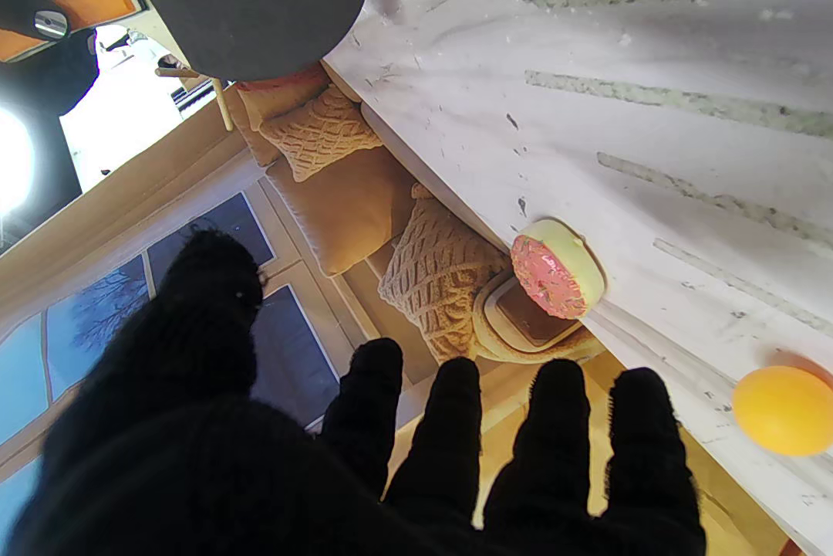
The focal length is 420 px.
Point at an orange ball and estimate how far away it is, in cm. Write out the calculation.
Pixel: (787, 410)
Edge pixels: (768, 450), (807, 371)
Span in pixels = √((807 − 768)² + (450 − 371)²) = 88 px
Actual span ≈ 3.9 cm
Depth = focal length × actual span / span in pixels = 420 × 3.9 / 88 = 18.6 cm
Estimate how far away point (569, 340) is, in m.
0.51
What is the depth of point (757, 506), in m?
0.38
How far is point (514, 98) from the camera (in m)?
0.26
